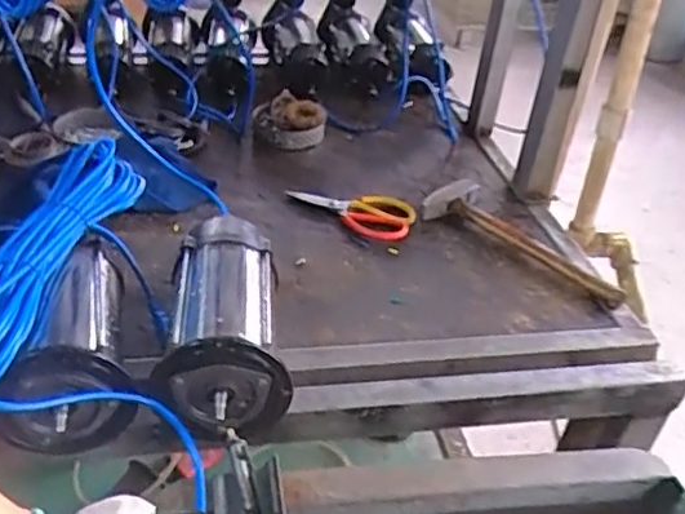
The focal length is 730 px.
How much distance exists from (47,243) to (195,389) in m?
0.22

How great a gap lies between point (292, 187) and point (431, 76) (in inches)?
16.30

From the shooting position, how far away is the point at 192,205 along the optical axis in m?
1.08

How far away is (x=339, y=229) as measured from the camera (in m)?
1.10

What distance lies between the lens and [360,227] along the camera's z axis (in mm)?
1108

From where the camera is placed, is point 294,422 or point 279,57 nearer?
point 294,422

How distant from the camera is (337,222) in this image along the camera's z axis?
43.38 inches

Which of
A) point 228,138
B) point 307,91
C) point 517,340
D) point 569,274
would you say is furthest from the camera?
point 307,91

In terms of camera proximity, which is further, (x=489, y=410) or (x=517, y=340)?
(x=517, y=340)

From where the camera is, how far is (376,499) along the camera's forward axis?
0.72 metres

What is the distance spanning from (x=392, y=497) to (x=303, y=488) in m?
0.09

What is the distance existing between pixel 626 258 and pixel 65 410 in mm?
858

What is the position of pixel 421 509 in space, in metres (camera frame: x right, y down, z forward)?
(0.080, 0.256, 0.745)

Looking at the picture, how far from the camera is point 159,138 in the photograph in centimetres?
121.8

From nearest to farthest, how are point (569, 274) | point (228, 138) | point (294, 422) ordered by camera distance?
point (294, 422) → point (569, 274) → point (228, 138)

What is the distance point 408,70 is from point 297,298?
24.49 inches

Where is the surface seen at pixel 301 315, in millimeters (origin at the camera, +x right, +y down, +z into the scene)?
(-56, 79, 983)

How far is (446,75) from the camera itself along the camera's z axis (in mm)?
1381

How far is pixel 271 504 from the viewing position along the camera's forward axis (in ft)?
2.21

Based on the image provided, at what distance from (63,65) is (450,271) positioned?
918 millimetres

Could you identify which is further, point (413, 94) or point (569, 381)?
point (413, 94)

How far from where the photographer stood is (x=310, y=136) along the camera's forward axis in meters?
1.29

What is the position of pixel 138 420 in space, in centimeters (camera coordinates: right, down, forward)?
(-22.0, 17.6, 77.5)
